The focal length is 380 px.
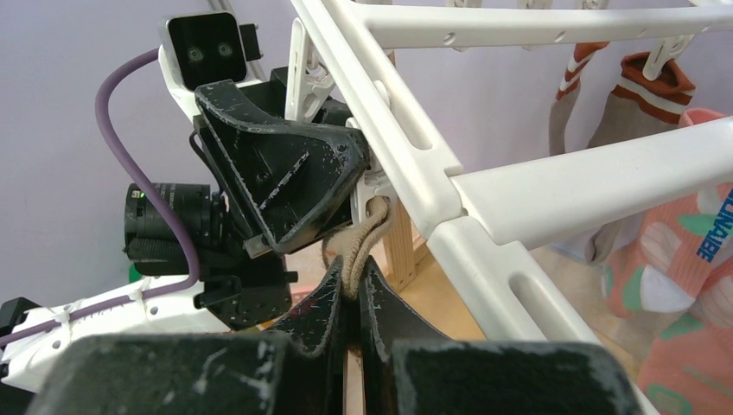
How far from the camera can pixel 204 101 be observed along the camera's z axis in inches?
7.48

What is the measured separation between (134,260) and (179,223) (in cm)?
4.7

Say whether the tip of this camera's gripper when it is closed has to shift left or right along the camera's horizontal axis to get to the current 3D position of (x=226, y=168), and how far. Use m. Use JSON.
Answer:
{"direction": "left", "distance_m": 0.072}

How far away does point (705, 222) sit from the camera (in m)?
0.333

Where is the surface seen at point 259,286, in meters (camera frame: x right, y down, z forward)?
(-0.087, 0.062, 0.304)

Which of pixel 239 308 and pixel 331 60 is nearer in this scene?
pixel 331 60

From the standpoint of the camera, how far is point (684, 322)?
0.399 m

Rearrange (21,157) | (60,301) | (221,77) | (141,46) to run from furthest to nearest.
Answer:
1. (60,301)
2. (141,46)
3. (21,157)
4. (221,77)

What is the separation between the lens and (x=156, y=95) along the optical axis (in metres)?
0.760

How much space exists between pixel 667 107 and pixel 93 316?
518mm

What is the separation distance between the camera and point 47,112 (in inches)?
24.95

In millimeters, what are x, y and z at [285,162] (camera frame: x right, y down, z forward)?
(-37, -22, 172)

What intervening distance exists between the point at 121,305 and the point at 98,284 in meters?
0.632

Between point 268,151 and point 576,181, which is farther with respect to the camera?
point 268,151

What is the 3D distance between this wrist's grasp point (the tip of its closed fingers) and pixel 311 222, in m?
0.029

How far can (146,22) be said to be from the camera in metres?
0.696

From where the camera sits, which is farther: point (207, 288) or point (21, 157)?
point (21, 157)

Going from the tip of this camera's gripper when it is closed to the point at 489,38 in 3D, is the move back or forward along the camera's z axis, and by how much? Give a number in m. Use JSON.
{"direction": "forward", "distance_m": 0.021}

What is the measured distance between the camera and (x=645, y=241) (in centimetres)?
42.7

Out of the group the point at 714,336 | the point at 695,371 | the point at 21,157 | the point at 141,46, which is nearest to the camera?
the point at 714,336

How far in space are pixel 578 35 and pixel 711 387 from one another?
0.426m

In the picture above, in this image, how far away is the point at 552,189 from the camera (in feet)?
0.374

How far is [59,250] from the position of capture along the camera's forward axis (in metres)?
0.729

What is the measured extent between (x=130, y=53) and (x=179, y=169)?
0.262m

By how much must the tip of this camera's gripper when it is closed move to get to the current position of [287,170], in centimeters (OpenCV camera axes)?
(-3.3, -3.9, 2.3)

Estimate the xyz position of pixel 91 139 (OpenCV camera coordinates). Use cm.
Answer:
(-52.2, -13.4, 70.0)

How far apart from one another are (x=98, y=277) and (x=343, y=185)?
35.32 inches
